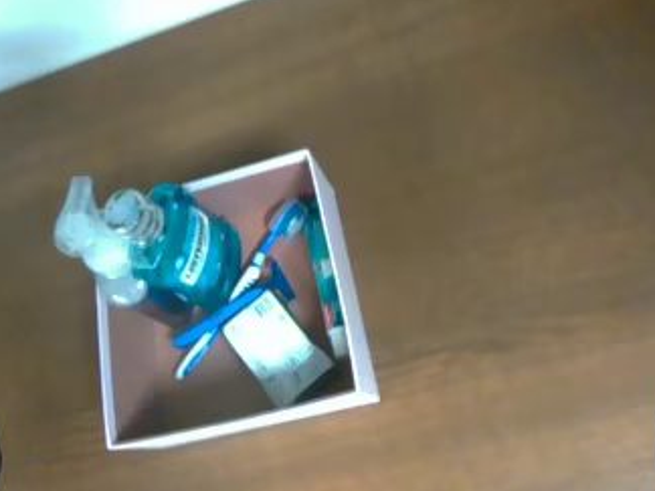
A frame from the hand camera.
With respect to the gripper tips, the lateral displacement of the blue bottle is 9.7 centimetres left.
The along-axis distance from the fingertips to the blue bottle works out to 35.5 centimetres.
